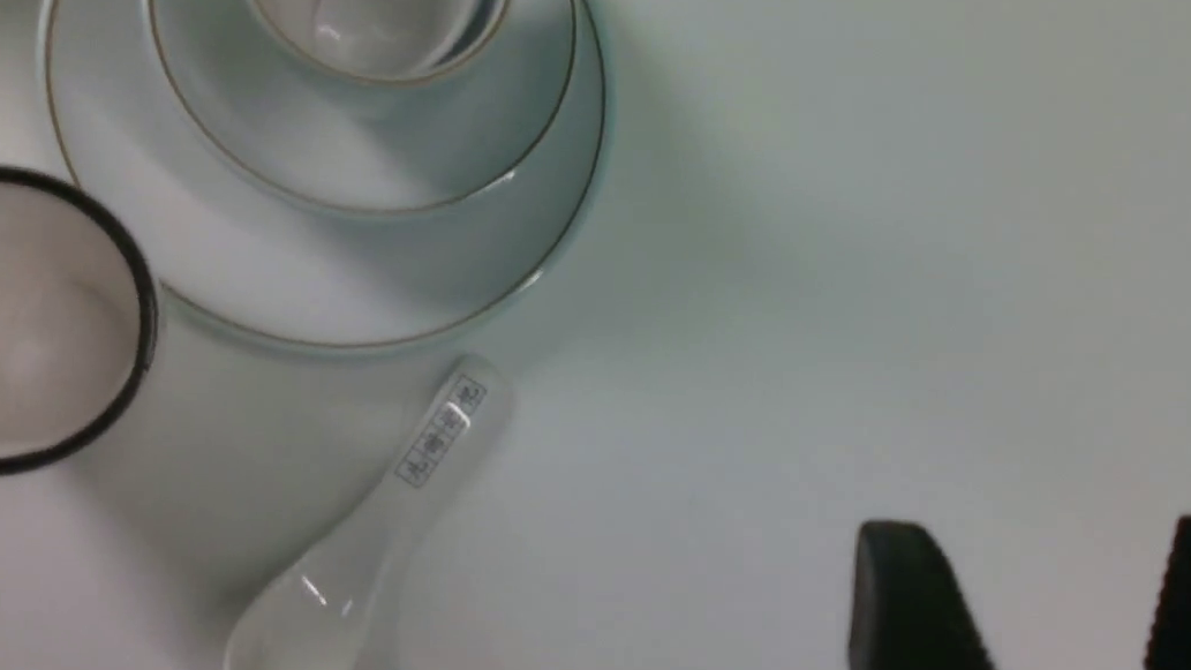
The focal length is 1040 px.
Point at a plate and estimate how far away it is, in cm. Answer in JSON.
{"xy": [310, 279], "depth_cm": 35.6}
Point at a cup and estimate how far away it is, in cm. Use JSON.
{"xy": [34, 281], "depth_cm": 33.1}
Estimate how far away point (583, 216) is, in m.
0.378
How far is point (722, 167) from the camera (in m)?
0.408
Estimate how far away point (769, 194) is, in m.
0.413
